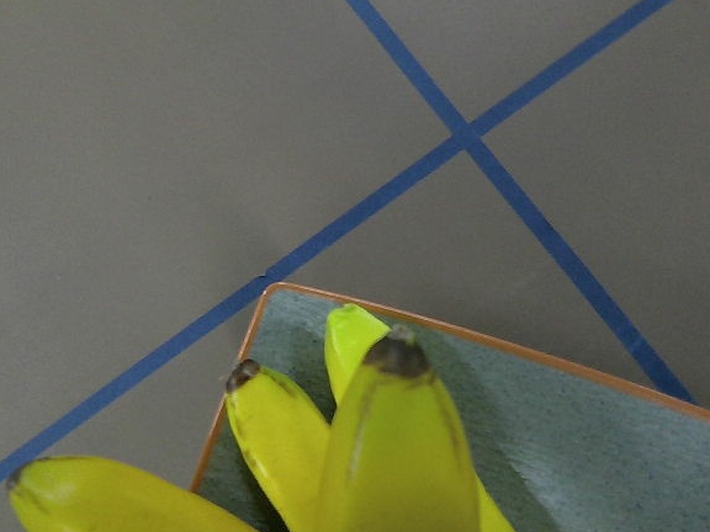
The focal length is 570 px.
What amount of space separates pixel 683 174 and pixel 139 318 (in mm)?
303

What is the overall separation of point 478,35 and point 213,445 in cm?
25.6

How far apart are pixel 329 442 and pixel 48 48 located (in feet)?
1.08

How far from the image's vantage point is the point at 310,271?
0.32 m

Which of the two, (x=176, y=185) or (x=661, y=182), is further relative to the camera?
(x=176, y=185)

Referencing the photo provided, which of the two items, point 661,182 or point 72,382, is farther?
point 72,382

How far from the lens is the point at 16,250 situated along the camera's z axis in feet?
1.12

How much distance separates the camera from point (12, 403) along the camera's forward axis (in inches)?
12.93

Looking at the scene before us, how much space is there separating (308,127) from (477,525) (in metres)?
0.24

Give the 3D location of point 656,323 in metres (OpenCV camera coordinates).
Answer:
(0.150, 0.029, 0.287)

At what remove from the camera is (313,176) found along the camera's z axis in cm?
32.3

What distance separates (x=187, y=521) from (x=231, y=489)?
51mm

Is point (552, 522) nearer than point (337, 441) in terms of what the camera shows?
No

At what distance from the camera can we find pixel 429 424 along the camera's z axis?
14.8 cm

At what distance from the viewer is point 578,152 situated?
304 mm

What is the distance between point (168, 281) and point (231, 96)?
0.376ft

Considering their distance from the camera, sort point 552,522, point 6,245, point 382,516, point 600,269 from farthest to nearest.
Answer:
point 6,245 → point 600,269 → point 552,522 → point 382,516

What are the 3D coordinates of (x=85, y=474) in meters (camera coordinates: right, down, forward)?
(-0.091, 0.071, 0.191)

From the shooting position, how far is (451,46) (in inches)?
12.68

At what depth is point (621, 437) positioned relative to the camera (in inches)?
9.12

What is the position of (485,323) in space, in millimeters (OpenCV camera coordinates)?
(67, 30, 298)

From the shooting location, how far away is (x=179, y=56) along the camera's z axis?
13.61 inches

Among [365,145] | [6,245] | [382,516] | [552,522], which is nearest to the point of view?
[382,516]
